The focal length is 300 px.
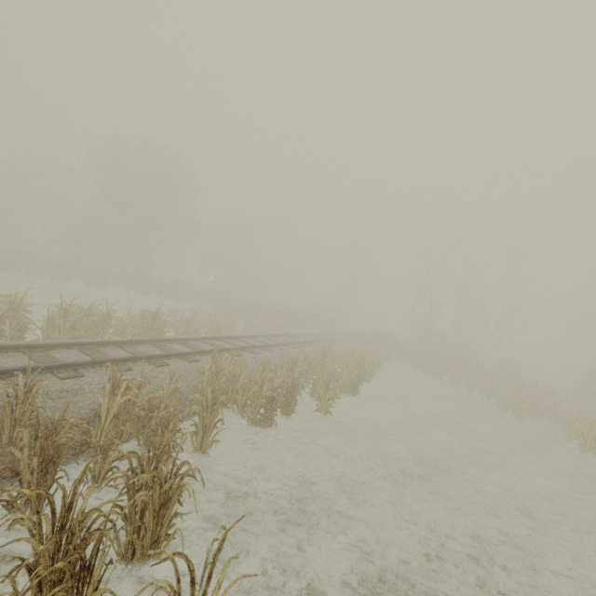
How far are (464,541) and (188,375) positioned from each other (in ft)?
26.1

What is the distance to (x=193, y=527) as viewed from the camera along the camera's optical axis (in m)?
5.02

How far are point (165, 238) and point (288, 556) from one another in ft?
111

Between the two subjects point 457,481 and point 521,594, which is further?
point 457,481

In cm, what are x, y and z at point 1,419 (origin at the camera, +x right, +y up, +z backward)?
(-515, -211, -517)

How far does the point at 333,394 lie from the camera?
12.0 metres

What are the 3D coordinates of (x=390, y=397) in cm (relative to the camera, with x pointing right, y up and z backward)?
(480, -514, -1543)

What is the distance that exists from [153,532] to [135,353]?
6494 mm

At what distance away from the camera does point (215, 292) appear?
30.5 meters

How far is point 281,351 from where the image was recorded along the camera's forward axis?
49.5 ft

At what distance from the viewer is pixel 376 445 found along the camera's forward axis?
9695 millimetres

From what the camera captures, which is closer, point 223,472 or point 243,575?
point 243,575

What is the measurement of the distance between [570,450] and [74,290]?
3203 centimetres

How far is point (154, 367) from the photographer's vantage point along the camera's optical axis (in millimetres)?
8812

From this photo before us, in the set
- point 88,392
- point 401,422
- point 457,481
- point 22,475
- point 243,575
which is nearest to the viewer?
point 243,575

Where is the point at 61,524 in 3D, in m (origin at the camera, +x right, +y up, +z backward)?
(-2.39, -2.29, -3.01)

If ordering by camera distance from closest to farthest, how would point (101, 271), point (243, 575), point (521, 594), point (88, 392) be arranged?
point (243, 575), point (521, 594), point (88, 392), point (101, 271)

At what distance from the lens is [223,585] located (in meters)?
4.20

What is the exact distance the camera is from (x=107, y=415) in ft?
19.0

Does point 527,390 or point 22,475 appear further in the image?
point 527,390

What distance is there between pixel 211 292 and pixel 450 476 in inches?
1049
